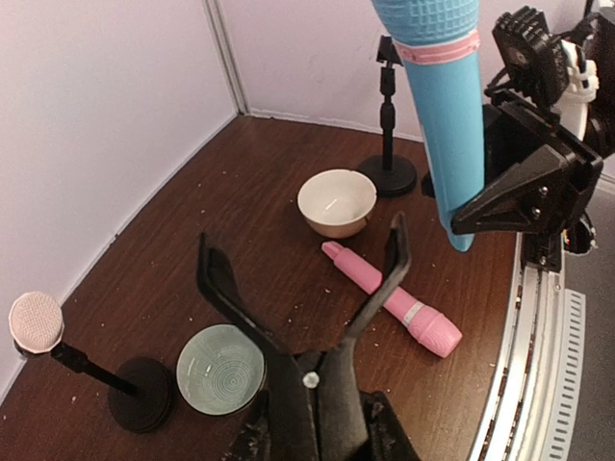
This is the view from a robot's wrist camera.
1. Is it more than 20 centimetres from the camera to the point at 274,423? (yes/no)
No
